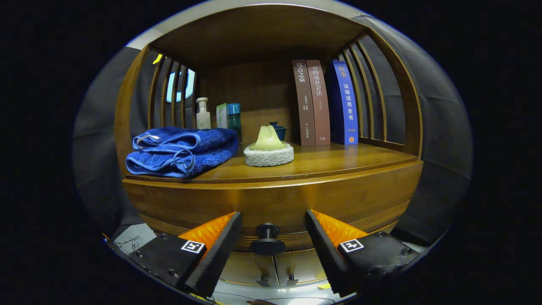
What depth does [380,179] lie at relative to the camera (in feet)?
0.41

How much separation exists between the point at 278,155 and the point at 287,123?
0.33 meters

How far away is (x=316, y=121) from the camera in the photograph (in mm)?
313

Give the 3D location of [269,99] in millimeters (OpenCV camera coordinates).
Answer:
(-17, -241, 454)

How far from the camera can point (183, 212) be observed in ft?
0.43

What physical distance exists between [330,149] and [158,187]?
299mm

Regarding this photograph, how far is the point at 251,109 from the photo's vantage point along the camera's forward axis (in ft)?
1.52

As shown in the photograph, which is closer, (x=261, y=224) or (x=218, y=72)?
(x=261, y=224)

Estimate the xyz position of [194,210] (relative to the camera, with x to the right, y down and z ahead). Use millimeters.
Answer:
(-91, 69, 130)

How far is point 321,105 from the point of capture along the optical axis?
300mm

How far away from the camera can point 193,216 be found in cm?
13.2

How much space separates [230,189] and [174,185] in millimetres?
77

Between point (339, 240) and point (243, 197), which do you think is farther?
point (243, 197)

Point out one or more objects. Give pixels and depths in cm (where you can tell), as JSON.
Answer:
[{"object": "folded blue towel", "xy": [182, 150], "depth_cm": 13.5}, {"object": "white pump bottle", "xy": [203, 113], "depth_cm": 35.1}, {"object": "dark round knob", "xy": [267, 239]}, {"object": "teal bottle", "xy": [234, 118], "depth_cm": 35.6}, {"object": "countertop", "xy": [338, 163], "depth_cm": 16.7}, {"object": "small dark blue cup", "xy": [279, 128], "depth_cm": 35.4}]

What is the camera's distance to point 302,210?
0.13 m

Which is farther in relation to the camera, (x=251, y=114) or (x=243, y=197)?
(x=251, y=114)

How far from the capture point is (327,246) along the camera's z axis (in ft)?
0.22

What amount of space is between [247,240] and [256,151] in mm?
134
